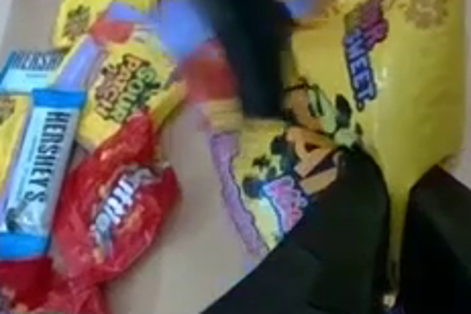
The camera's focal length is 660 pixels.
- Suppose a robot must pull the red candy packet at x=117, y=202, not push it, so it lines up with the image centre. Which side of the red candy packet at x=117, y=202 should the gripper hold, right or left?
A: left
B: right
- B
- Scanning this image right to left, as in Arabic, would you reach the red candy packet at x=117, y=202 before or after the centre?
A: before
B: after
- B
